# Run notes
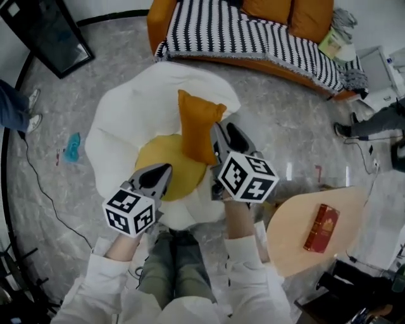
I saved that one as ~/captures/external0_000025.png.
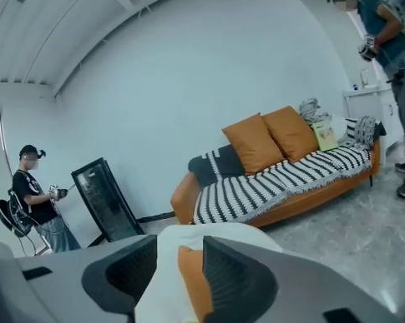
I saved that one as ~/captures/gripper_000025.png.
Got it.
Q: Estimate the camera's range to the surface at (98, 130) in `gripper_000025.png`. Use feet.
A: 5 feet
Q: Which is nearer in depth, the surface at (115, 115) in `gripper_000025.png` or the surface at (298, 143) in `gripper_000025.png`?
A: the surface at (298, 143) in `gripper_000025.png`
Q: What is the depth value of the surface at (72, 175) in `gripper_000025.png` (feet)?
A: 3 feet
